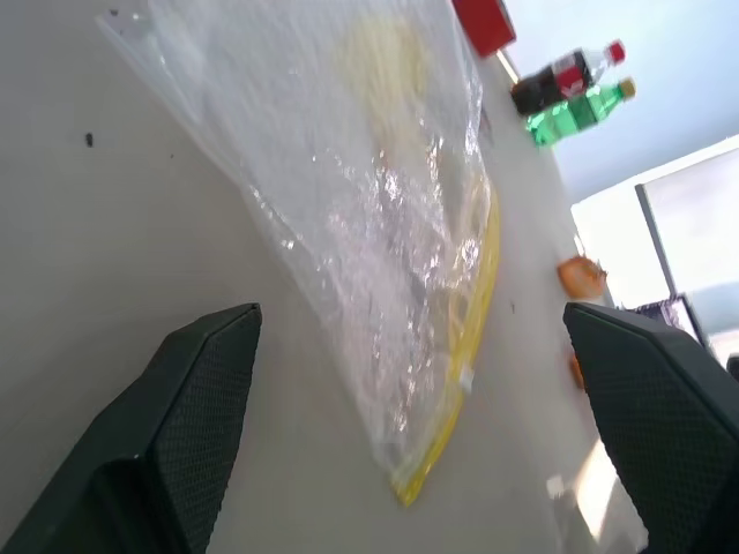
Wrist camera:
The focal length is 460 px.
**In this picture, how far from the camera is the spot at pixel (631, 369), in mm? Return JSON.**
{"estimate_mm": 76}

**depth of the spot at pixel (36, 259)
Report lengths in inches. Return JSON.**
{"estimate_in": 3.0}

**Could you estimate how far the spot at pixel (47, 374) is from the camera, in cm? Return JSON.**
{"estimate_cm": 7.3}

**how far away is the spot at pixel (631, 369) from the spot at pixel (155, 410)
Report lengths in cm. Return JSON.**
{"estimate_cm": 7.5}

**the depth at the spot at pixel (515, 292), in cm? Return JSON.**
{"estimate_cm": 30.0}

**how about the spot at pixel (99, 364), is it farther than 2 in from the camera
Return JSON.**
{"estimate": true}

